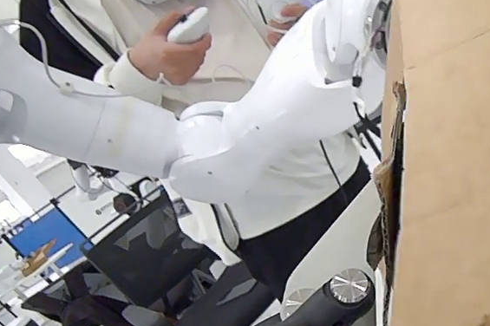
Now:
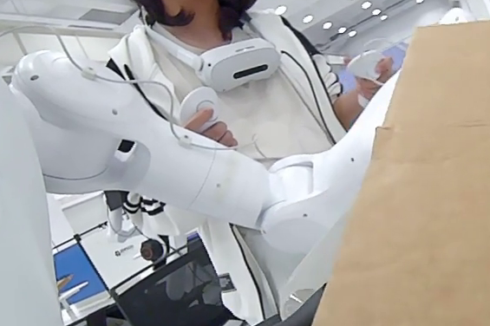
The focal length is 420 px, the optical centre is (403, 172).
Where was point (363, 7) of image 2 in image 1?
out of view
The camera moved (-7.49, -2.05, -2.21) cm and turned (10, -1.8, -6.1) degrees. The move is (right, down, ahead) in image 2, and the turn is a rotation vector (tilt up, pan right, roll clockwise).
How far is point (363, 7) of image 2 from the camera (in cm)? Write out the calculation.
Match in image 1: out of view, so can't triangulate
Estimated depth ≈ 518.3 cm
